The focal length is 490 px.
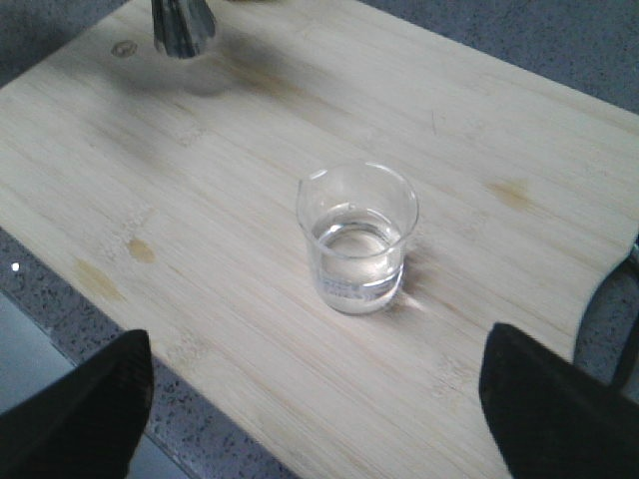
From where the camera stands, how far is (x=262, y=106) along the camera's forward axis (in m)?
0.31

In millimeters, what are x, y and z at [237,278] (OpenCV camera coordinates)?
(-44, 25, 247)

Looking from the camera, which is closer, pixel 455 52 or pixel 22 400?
pixel 22 400

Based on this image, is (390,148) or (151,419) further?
(390,148)

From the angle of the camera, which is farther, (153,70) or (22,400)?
(153,70)

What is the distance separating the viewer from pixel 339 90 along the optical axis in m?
0.32

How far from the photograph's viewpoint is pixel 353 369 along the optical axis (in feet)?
0.72

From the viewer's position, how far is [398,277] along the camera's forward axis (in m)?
0.23

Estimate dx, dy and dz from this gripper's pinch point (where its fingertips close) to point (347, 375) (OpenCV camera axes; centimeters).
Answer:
(1.0, 3.4, 10.2)

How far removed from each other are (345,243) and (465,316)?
66 millimetres

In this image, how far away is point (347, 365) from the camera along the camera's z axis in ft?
0.73

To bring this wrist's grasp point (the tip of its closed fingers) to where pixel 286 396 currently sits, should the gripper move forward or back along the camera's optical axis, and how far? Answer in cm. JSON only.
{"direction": "forward", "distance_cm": 9.8}

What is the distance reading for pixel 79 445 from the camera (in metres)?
0.08

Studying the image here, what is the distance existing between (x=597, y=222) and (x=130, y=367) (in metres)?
0.24

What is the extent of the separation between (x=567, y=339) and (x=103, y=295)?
22.3 cm

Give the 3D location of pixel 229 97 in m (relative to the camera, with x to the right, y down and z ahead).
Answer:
(-0.061, -0.085, 0.318)

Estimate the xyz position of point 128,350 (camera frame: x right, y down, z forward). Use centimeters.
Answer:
(-3.9, 2.5, 9.9)

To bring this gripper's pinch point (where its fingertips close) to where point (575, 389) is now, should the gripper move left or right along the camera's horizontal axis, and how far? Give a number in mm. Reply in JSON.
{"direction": "right", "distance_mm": 42}

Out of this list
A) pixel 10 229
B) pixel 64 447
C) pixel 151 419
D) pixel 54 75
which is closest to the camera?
pixel 64 447

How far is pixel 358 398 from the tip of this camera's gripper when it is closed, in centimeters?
10.6

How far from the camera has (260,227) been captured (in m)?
0.26

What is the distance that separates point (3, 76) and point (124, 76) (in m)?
0.10

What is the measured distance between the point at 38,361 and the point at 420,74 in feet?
0.91

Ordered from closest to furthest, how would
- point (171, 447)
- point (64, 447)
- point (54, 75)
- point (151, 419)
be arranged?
1. point (64, 447)
2. point (151, 419)
3. point (171, 447)
4. point (54, 75)

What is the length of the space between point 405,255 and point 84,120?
21.8 centimetres

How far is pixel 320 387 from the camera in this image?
217 mm

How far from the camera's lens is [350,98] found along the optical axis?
31.5 centimetres
